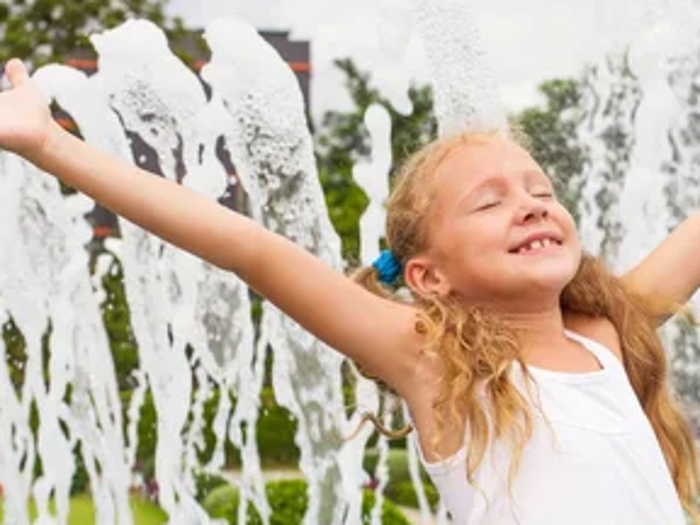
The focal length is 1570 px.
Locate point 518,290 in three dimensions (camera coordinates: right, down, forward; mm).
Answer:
(220, 36, 2038)

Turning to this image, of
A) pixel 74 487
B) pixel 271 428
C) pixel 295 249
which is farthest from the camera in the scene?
pixel 271 428

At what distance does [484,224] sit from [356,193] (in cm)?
2691

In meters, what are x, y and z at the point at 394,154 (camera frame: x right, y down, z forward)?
(0.88, -2.09, 30.61)

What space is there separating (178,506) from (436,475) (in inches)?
191

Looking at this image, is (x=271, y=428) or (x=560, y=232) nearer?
(x=560, y=232)

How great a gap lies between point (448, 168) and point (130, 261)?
4250 millimetres

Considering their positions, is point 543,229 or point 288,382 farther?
point 288,382

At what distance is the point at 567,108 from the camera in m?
26.1

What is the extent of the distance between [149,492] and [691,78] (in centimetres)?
703

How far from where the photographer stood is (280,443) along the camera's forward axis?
68.9ft

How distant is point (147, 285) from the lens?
6.67 m

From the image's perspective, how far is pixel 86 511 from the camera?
14.7 m

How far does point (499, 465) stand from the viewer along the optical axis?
6.25 feet

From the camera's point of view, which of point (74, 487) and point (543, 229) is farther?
point (74, 487)

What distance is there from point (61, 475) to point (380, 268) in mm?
4755

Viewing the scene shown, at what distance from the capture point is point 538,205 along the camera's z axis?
2056 millimetres

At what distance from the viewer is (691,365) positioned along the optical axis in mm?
13502

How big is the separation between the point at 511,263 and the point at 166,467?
3793 millimetres

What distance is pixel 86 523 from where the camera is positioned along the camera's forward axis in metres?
13.7

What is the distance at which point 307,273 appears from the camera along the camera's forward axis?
198 centimetres

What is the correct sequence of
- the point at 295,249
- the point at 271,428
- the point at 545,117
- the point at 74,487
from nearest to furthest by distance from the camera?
the point at 295,249
the point at 74,487
the point at 271,428
the point at 545,117

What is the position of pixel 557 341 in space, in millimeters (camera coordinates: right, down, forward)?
(278, 105, 2090)
